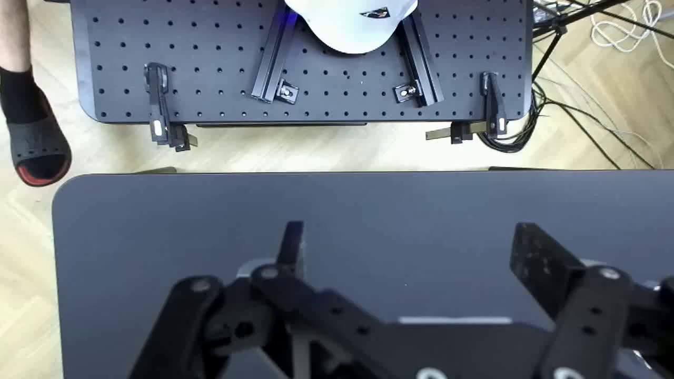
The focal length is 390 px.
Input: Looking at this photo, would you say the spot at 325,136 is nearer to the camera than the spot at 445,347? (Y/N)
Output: N
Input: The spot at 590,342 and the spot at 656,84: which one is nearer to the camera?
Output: the spot at 590,342
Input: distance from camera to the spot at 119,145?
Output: around 1.134 metres
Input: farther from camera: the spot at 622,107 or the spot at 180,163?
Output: the spot at 622,107
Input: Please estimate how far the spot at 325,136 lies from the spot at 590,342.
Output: around 1.212 metres
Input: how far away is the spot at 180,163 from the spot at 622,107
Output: around 1.721 metres
